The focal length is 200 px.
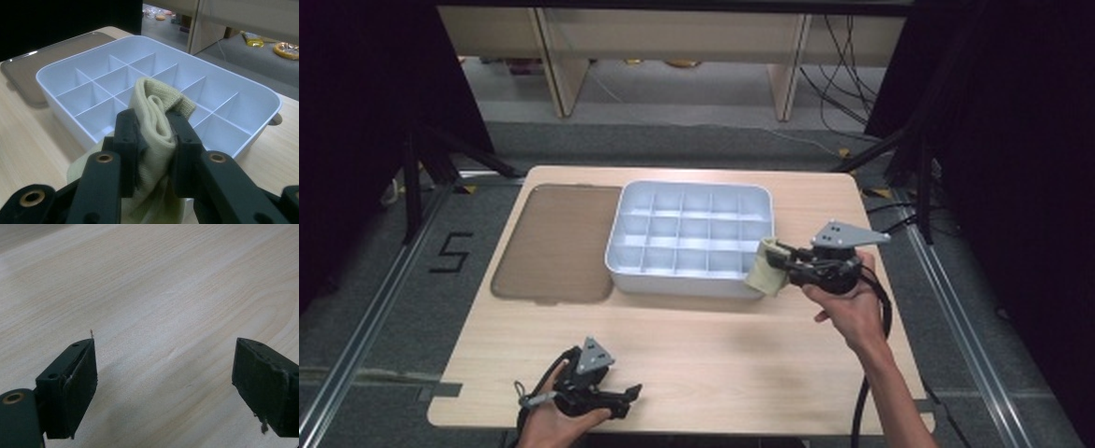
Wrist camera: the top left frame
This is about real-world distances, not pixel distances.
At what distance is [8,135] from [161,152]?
1.112ft

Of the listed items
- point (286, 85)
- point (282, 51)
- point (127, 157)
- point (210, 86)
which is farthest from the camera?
point (282, 51)

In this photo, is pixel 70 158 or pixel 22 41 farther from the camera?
pixel 22 41

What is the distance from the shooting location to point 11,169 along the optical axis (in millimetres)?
273

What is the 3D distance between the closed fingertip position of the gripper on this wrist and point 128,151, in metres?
0.042

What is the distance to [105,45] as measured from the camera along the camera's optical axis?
39.3cm

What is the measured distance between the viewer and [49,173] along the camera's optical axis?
273mm

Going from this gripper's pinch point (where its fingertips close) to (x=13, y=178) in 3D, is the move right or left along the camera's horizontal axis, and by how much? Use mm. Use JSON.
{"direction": "left", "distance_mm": 186}

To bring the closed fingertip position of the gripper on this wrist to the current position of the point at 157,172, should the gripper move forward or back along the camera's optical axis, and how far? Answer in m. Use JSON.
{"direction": "back", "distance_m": 0.031}

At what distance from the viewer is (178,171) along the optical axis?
0.076m

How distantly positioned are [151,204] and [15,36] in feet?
2.819

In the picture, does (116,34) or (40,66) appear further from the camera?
(116,34)

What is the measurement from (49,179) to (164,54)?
0.989 ft

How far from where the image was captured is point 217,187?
57 millimetres

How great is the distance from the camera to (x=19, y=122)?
0.338m

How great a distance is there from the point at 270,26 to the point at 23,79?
3.147ft

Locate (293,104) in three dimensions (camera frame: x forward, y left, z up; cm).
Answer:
(40.5, -26.8, 1.5)

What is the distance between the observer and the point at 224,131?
28.8 centimetres

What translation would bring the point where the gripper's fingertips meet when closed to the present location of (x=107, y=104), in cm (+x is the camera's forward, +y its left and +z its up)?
(19.7, 6.2, 1.7)

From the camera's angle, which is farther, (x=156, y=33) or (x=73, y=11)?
(x=156, y=33)

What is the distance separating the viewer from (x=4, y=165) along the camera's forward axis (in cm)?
27.7

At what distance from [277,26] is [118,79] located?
0.820 m

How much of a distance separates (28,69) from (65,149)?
0.903 feet

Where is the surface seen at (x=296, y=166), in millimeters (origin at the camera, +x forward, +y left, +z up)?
(306, -206, -77)

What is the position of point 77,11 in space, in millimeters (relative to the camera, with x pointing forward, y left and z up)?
(857, 317, 440)

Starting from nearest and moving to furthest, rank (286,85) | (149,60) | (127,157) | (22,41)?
(127,157) → (149,60) → (22,41) → (286,85)

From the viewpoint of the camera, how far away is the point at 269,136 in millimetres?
343
